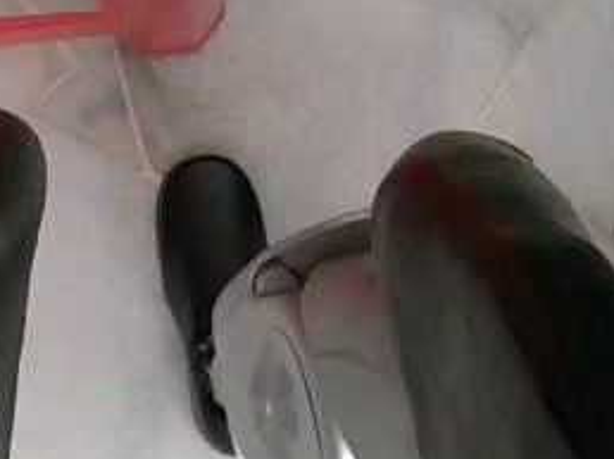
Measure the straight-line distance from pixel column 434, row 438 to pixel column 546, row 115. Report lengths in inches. 24.4 inches.
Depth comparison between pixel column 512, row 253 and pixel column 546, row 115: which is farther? Pixel column 546, row 115.
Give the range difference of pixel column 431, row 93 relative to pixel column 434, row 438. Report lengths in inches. 22.8 inches.
